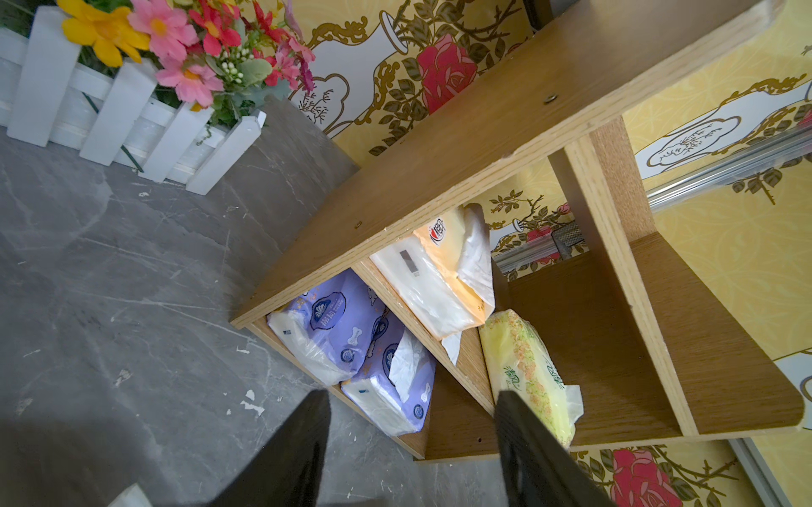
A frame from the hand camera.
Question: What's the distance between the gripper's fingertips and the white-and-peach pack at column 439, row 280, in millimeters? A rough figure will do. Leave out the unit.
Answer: 119

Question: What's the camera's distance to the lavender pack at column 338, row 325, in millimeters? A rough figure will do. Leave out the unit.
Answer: 304

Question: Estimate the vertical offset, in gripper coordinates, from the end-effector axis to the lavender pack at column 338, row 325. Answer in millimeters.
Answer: 121 down

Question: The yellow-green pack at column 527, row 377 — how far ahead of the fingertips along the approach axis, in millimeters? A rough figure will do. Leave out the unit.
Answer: 128

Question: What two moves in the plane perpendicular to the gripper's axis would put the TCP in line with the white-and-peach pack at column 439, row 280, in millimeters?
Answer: 23 to the right / 27 down

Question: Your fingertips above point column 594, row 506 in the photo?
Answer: yes

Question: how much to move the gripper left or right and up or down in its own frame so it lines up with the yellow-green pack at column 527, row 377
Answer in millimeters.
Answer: 115 to the right / 142 down

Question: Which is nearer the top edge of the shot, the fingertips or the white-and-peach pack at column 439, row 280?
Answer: the white-and-peach pack at column 439, row 280

